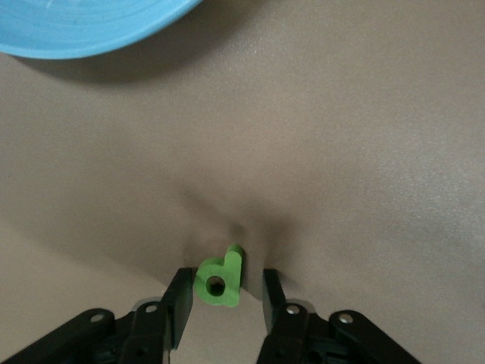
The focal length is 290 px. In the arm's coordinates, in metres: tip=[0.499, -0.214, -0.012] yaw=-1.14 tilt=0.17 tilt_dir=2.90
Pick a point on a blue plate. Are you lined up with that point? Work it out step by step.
Blue plate: pixel (51, 29)
Where the gripper would land: (226, 296)
Offset right in the image ~ -0.066 m
Offset up in the image ~ 0.135 m
Image right, in the arm's axes = (cos(yaw), sin(yaw)) = (cos(-1.14), sin(-1.14)) = (0.418, -0.909)
Image up, in the arm's axes = (-sin(yaw), cos(yaw)) = (0.909, 0.418)
Move = offset right * image right + offset up * image up = -0.066 * (0.418, -0.909) + 0.135 * (0.909, 0.418) = (0.095, 0.116) m
Target = tip + move = (0.499, -0.214) + (0.095, 0.116) = (0.594, -0.098) m
Length of the move = sqrt(0.095**2 + 0.116**2) = 0.150 m
Lined up (within 0.02 m)? 0.150 >= 0.02, so no
